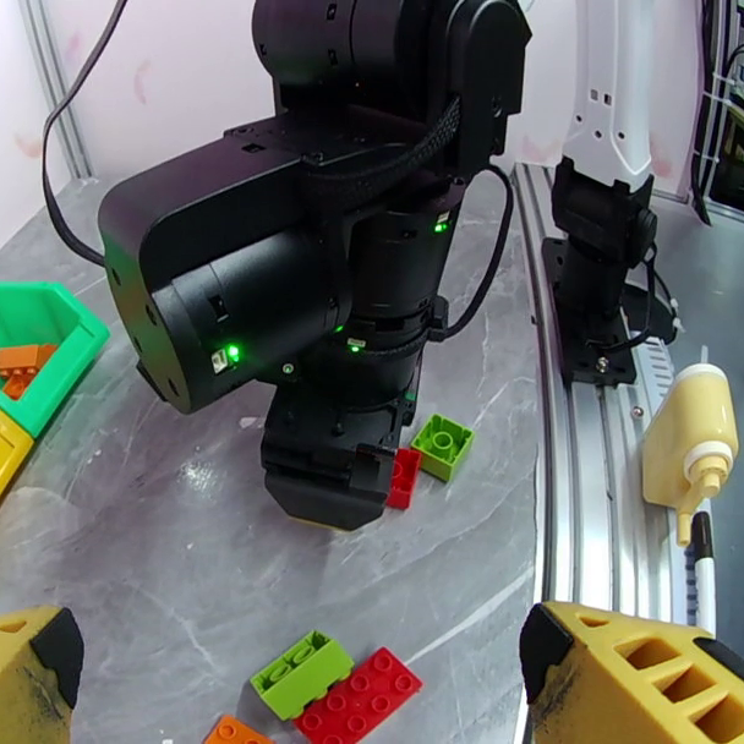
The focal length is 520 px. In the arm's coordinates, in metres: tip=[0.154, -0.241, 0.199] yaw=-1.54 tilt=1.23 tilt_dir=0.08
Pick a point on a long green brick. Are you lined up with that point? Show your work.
Long green brick: at (301, 671)
Where the gripper would land if it went straight down: (349, 718)
Offset right in the picture ~ -0.022 m
Offset up in the picture ~ 0.025 m
Picture right, in the arm's axes = (cos(yaw), sin(yaw)) = (cos(-1.54), sin(-1.54)) = (0.031, -1.000)
Picture up, in the arm's axes = (-sin(yaw), cos(yaw)) = (1.000, 0.031)
Move = offset right * picture right + offset up * picture up = -0.022 * (0.031, -1.000) + 0.025 * (1.000, 0.031) = (0.024, 0.023) m
Goal = tip + move = (0.154, -0.241) + (0.024, 0.023) = (0.178, -0.218) m
Length of the move = sqrt(0.024**2 + 0.023**2) = 0.033 m
Lined up (within 0.02 m)? 0.033 >= 0.02, so no
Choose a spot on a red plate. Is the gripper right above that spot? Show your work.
Red plate: at (359, 701)
Where the gripper would land if it went straight down: (349, 718)
Offset right in the picture ~ 0.005 m
Offset up in the picture ~ 0.009 m
Picture right, in the arm's axes = (cos(yaw), sin(yaw)) = (cos(-1.54), sin(-1.54)) = (0.031, -1.000)
Picture up, in the arm's axes = (-sin(yaw), cos(yaw)) = (1.000, 0.031)
Move = offset right * picture right + offset up * picture up = 0.005 * (0.031, -1.000) + 0.009 * (1.000, 0.031) = (0.009, -0.005) m
Goal = tip + move = (0.154, -0.241) + (0.009, -0.005) = (0.163, -0.246) m
Length of the move = sqrt(0.009**2 + (-0.005)**2) = 0.010 m
Lined up (within 0.02 m)? 0.010 < 0.02, so yes
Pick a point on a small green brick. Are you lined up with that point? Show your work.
Small green brick: at (442, 444)
Where the gripper would land if it went straight down: (349, 718)
Offset right in the picture ~ 0.069 m
Offset up in the picture ~ 0.171 m
Picture right, in the arm's axes = (cos(yaw), sin(yaw)) = (cos(-1.54), sin(-1.54)) = (0.031, -1.000)
Picture up, in the arm's axes = (-sin(yaw), cos(yaw)) = (1.000, 0.031)
Move = offset right * picture right + offset up * picture up = 0.069 * (0.031, -1.000) + 0.171 * (1.000, 0.031) = (0.173, -0.064) m
Goal = tip + move = (0.154, -0.241) + (0.173, -0.064) = (0.327, -0.305) m
Length of the move = sqrt(0.173**2 + (-0.064)**2) = 0.184 m
Lined up (within 0.02 m)? 0.184 >= 0.02, so no
